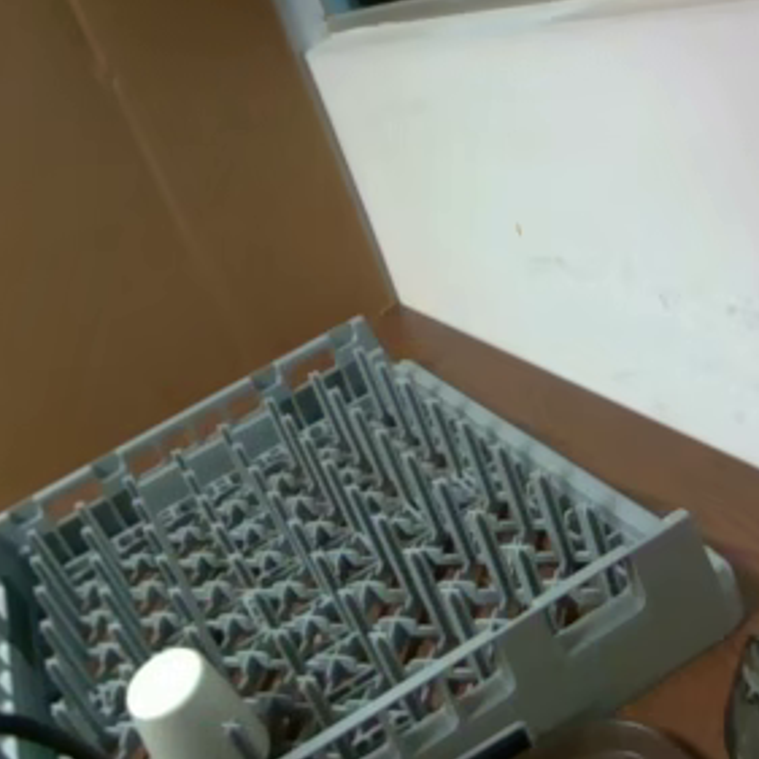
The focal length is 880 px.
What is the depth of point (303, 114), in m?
1.060
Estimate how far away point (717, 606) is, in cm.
55.1
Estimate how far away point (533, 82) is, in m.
0.692
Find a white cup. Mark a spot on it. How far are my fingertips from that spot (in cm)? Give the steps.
Where the fingertips would meet: at (281, 710), depth: about 9.5 cm
White cup: at (179, 698), depth: about 54.4 cm
Forward = object depth - fingertip depth = 54.4 - 9.5 = 44.9 cm
Right of the fingertips: about -6.4 cm
Down from the fingertips: about 15.8 cm
Total distance = sqrt(forward^2 + right^2 + down^2) = sqrt(44.9^2 + (-6.4)^2 + 15.8^2) = 48.0 cm
